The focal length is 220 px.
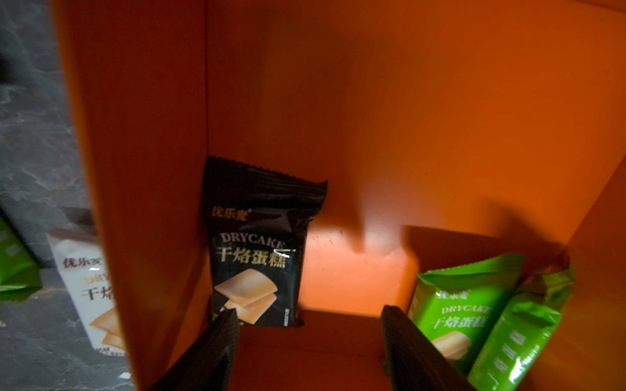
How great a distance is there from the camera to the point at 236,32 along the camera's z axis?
0.268 ft

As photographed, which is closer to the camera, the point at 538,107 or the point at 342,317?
the point at 538,107

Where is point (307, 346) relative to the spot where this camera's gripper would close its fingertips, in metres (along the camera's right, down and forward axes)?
(-0.002, 0.040, 0.043)

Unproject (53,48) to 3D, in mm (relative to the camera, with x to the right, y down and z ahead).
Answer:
(-100, -53, 85)

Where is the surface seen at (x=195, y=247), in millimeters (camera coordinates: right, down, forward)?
(-50, 21, 95)

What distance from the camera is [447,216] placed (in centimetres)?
10.9

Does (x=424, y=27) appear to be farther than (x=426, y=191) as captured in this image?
No

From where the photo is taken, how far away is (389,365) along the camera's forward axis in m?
0.089

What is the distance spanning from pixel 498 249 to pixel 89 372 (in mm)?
272

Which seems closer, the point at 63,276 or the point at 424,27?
the point at 424,27

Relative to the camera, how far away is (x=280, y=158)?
9.8 centimetres

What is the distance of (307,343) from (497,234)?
12.2cm

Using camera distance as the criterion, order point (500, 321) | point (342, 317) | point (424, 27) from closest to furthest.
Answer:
point (424, 27) < point (500, 321) < point (342, 317)

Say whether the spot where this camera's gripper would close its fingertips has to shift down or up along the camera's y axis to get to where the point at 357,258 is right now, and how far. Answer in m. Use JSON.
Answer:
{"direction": "up", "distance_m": 0.018}

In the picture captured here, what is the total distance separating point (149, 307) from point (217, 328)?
2.4 cm

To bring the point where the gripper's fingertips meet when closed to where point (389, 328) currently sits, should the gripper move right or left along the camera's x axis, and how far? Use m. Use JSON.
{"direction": "right", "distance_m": 0.032}

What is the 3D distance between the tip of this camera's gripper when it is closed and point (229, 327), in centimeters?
3.3

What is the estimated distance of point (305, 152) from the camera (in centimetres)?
9.7

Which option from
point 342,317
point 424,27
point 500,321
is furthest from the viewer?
point 342,317

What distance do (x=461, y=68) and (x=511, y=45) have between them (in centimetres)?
1.9

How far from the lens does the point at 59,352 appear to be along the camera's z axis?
14.6 centimetres

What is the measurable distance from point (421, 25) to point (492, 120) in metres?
0.048

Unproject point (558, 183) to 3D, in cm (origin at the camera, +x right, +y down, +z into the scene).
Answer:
(11.7, -0.5, 10.3)

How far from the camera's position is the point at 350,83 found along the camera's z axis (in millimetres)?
88

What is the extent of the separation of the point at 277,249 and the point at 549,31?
0.132 metres

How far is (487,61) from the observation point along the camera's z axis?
0.280 ft

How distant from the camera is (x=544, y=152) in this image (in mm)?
98
